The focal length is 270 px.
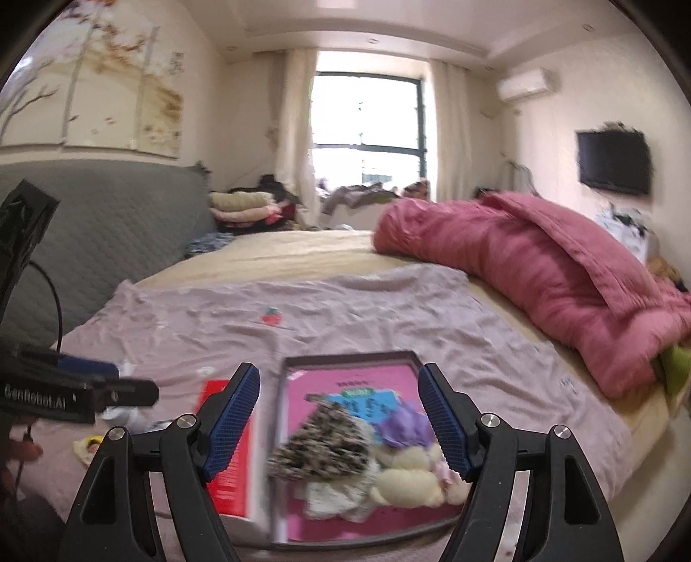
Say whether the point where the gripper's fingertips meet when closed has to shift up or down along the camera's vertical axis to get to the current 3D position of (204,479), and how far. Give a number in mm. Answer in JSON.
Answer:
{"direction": "down", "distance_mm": 17}

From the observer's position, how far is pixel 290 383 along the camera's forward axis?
406 millimetres

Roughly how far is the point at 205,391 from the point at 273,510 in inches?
6.12

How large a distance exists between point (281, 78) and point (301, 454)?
3503mm

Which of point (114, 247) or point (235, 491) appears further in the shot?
point (114, 247)

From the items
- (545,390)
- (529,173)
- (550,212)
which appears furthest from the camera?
(529,173)

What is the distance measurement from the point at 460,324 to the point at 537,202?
471 mm

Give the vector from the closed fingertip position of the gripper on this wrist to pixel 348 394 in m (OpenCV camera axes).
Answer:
(0.010, 0.114, 0.261)

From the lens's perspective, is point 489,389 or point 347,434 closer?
point 347,434

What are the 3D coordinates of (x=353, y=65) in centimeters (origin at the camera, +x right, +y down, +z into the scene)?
(17.7, -316.0, 265.2)

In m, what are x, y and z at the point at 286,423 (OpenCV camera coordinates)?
(-0.075, 0.174, 0.330)

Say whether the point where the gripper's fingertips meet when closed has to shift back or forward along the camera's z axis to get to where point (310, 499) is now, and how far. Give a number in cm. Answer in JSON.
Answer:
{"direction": "forward", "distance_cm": 4.8}

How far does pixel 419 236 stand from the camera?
1096mm

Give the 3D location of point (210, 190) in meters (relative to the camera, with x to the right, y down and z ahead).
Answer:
(-1.049, -0.844, 1.850)

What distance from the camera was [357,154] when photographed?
3418 mm

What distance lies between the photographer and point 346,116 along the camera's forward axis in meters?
3.167

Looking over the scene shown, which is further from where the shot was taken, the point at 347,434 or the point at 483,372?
the point at 483,372

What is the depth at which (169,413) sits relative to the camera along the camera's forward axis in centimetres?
32.5

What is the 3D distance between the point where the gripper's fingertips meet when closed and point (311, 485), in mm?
146

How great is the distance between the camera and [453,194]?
115.37 inches

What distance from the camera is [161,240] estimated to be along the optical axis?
114.6 cm

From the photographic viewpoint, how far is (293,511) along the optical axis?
206 mm

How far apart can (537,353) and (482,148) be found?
345.0 centimetres

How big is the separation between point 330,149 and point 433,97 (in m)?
1.601

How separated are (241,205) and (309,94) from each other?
1.631 m

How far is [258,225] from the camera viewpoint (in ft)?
6.456

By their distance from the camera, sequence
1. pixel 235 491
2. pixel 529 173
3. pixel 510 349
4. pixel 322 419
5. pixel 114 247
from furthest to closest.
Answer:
pixel 529 173
pixel 114 247
pixel 510 349
pixel 322 419
pixel 235 491
